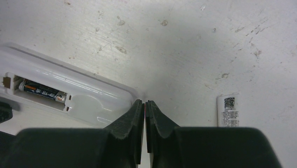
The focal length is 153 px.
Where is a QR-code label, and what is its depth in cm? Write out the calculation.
Pixel: (228, 110)
Edge pixels: (217, 110), (239, 110)
Size in pixels = 239 - 217 = 22 px
Real size ≈ 2.3 cm
Distance from the camera = focal length * real size / size in pixels = 153 * 2.3 / 22 = 16.0 cm
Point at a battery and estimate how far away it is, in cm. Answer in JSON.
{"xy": [41, 91], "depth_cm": 13.8}
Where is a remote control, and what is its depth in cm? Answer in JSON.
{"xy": [87, 100], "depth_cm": 13.9}
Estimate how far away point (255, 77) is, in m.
0.15
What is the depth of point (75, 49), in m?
0.14
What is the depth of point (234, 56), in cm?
14.1
